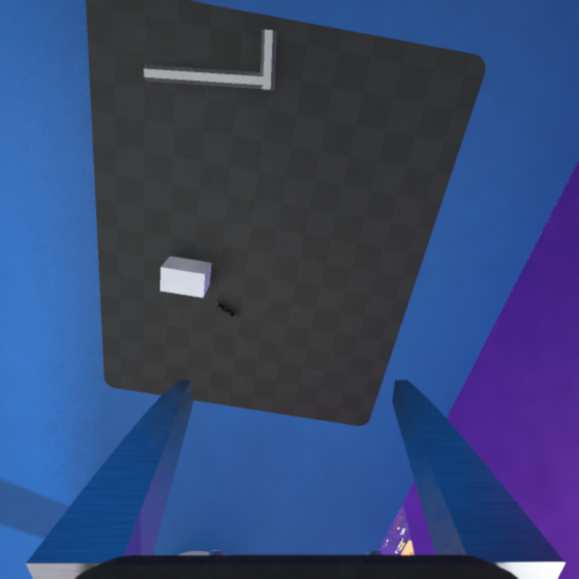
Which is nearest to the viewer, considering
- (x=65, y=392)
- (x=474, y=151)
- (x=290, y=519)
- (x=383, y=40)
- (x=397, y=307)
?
(x=383, y=40)

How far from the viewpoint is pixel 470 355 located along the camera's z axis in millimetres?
364

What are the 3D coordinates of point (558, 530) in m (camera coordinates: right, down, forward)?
(0.358, 0.320, 0.548)

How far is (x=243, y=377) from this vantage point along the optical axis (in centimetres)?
38.6

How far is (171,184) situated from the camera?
0.309 meters

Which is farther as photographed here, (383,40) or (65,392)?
(65,392)

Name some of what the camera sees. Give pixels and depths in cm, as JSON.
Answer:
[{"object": "bolt", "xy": [227, 310], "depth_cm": 35.0}, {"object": "hex key", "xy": [223, 75], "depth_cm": 26.7}, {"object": "block", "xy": [185, 276], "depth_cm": 31.6}]

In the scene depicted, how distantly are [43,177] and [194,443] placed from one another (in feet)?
0.929

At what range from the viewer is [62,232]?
1.083ft

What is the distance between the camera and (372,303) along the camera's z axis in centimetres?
34.5

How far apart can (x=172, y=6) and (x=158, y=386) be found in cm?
30.6

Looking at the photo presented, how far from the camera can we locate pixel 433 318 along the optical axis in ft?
1.148

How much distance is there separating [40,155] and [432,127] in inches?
11.12

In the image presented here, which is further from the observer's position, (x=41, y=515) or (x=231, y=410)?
(x=41, y=515)

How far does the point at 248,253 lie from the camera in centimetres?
33.0

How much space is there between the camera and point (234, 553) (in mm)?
507

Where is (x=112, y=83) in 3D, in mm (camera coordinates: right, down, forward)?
(-120, -140, 280)

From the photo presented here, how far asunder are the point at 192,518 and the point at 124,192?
0.380 m
